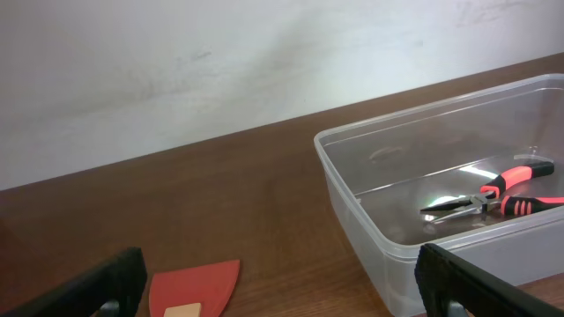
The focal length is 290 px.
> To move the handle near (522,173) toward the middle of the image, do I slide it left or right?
left
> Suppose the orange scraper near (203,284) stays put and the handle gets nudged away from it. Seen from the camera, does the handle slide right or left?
right
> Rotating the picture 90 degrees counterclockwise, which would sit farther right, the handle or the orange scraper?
the orange scraper
